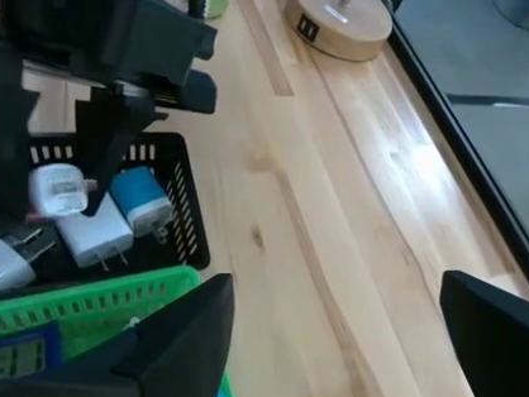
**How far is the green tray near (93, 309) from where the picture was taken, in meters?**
0.245 m

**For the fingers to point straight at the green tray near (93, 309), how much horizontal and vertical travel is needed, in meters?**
0.139 m to the left, then 0.077 m down

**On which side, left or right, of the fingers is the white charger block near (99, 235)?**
left

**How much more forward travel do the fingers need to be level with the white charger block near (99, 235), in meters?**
0.157 m

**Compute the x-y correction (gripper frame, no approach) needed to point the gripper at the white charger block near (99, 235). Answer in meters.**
0.150 m to the left, then 0.047 m down

